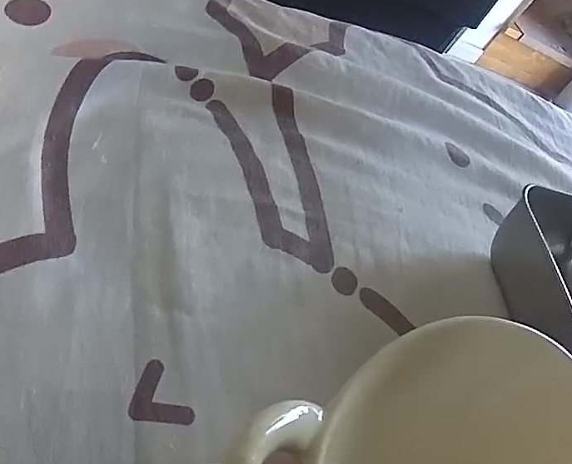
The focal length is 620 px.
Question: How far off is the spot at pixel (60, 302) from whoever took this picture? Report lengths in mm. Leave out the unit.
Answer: 207

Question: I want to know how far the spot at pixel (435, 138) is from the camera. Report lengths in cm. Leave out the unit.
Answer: 38.4

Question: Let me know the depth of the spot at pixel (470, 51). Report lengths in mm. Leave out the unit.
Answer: 2399

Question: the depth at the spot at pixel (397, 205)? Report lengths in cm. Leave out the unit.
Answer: 32.7

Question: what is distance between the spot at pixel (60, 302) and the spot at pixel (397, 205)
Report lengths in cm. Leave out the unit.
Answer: 18.6

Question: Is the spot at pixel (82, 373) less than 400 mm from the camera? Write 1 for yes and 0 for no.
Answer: 1

